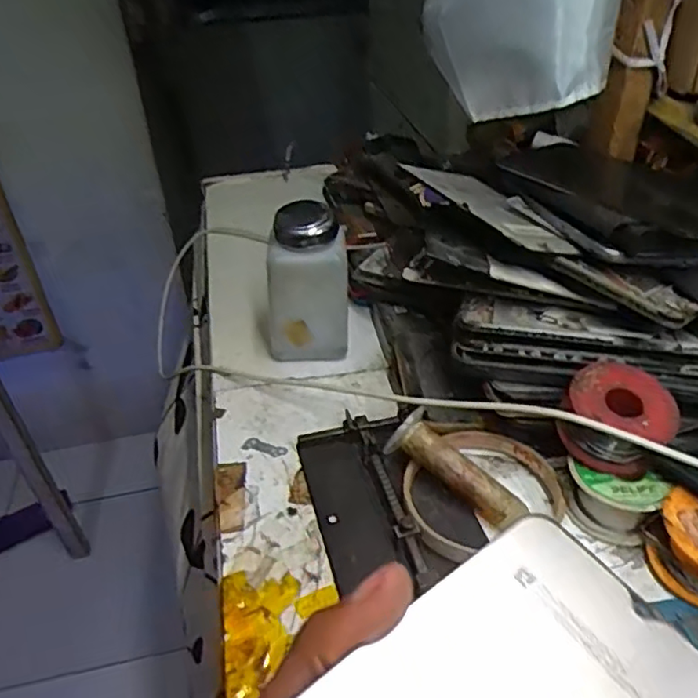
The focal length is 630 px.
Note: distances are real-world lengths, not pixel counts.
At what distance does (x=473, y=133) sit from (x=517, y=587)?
551 millimetres

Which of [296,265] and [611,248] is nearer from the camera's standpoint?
[611,248]

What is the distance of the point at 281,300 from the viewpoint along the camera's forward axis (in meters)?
0.407

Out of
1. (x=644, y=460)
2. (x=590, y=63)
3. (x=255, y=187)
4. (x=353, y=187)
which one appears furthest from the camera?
(x=255, y=187)

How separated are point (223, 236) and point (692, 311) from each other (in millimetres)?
422

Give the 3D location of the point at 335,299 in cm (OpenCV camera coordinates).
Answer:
(-0.9, -3.2, 40.8)

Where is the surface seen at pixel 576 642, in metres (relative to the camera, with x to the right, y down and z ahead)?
(0.054, 0.069, 0.148)

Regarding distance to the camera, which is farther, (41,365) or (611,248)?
(41,365)

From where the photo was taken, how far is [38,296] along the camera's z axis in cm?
145.7

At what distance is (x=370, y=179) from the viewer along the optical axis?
1.826 ft

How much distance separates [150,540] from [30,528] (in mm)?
275

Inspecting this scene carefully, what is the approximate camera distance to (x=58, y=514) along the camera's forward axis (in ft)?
4.322

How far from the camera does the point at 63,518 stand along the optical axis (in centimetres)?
132.0

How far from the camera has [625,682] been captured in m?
0.141

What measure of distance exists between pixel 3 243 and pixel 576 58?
1370 millimetres

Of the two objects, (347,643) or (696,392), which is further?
(696,392)

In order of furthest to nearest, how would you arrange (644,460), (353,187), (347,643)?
(353,187)
(644,460)
(347,643)

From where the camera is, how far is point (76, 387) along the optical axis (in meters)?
1.625

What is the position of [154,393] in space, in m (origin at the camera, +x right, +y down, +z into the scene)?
(-0.518, 0.118, 1.673)

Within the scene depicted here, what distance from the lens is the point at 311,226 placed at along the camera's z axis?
15.32 inches

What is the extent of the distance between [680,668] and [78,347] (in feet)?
5.441

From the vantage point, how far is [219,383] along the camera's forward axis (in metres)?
0.428

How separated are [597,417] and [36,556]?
1527 mm
